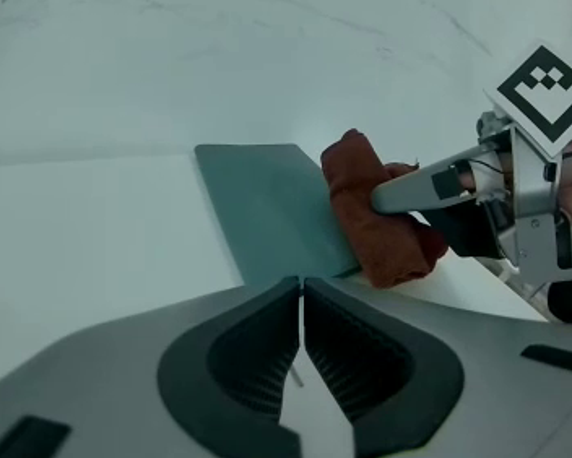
Relative to the camera, the cloth located at (371,221) sits at a depth of 206 millimetres.
Pixel (208,208) has a depth from the camera of 240 millimetres.
The estimated depth of the notebook located at (264,210) from the camera is 245 millimetres.
